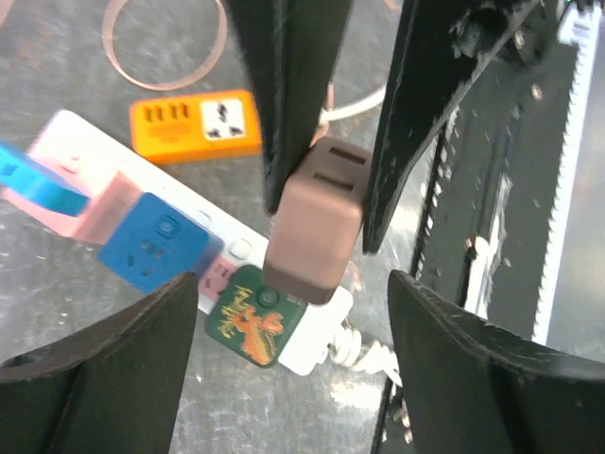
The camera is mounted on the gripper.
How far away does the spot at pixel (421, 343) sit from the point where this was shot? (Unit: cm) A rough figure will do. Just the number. 10
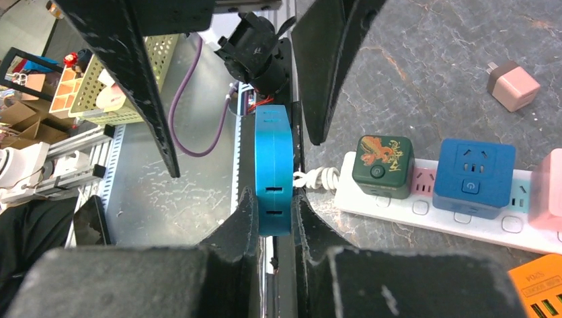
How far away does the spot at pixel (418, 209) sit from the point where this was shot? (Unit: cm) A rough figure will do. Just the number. 33
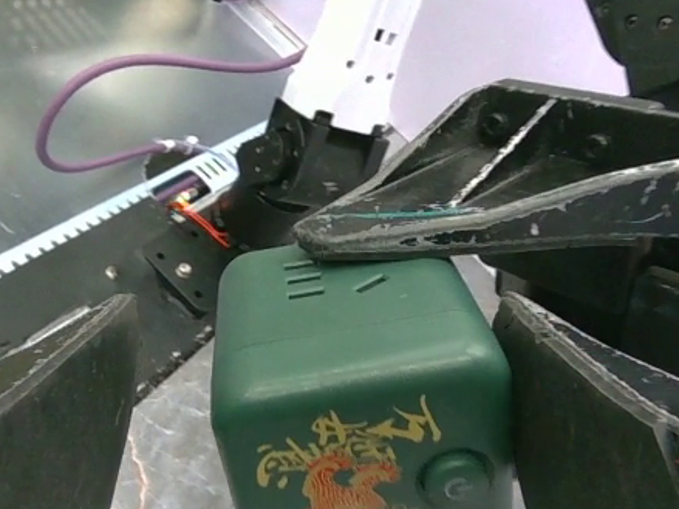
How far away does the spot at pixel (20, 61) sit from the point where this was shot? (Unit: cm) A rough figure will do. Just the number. 54
